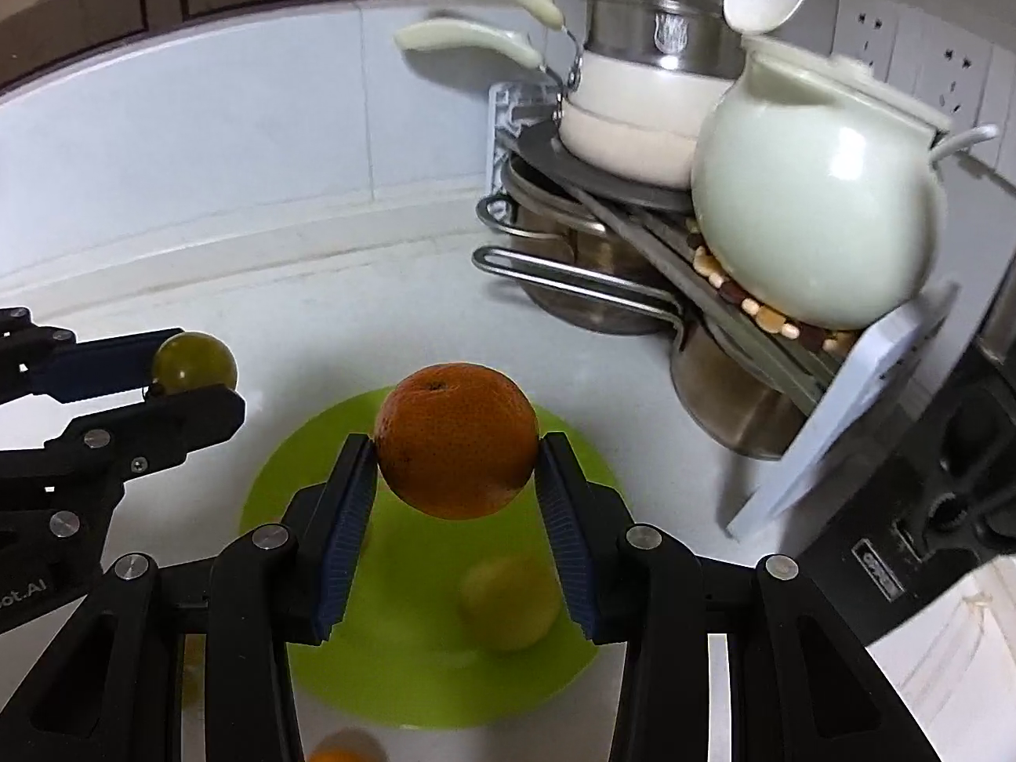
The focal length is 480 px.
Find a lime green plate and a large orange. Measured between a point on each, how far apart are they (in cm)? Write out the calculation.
Lime green plate: pixel (398, 662), depth: about 19.3 cm
Large orange: pixel (455, 432), depth: about 10.5 cm
Gap in the image plane: about 14.8 cm
Depth gap = 19.3 - 10.5 = 8.8 cm
Straight-line distance = sqrt(gap in the image plane^2 + depth gap^2) = sqrt(14.8^2 + 8.8^2) = 17.2 cm
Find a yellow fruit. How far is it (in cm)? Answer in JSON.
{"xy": [507, 598], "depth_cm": 18.6}
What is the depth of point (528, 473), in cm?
11.2
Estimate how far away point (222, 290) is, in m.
0.449
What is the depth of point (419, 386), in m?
0.116
